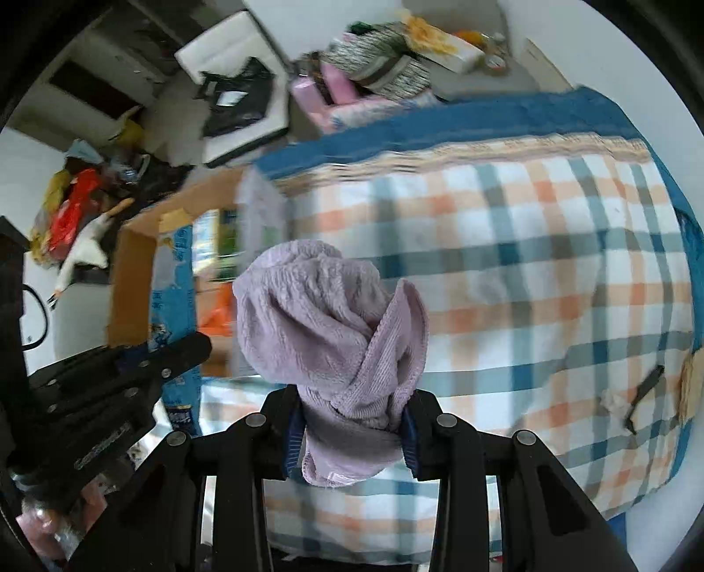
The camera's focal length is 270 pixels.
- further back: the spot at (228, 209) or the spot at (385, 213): The spot at (228, 209).
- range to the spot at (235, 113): 83.0 centimeters.
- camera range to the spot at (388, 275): 29.9 centimeters.
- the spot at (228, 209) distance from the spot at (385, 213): 23.6 centimeters.
